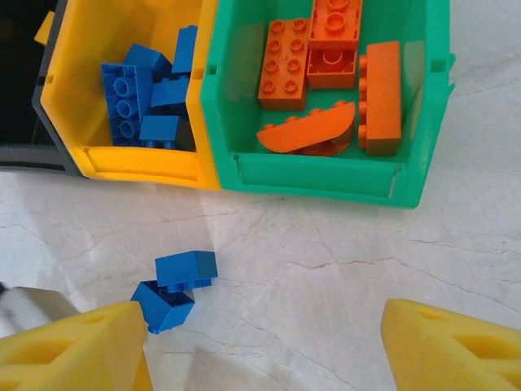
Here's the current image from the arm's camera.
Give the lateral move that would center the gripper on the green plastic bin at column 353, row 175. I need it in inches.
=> 2.0 inches to the right
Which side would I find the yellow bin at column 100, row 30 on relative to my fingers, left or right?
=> left
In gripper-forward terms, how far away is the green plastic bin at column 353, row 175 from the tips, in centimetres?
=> 9.7 centimetres
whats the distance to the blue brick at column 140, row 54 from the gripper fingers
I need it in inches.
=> 9.4 inches
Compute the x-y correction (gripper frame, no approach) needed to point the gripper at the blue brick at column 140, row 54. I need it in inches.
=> 3.8 inches to the left, 2.4 inches up
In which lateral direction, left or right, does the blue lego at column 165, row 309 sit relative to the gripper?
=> left
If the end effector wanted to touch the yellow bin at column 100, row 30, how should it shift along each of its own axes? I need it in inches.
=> 4.7 inches to the left, 3.1 inches up, 7.9 inches forward
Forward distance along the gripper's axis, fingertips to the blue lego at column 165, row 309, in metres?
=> 0.088 metres
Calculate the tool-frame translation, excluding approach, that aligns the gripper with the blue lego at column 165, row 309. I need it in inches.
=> 2.4 inches to the left, 3.4 inches down
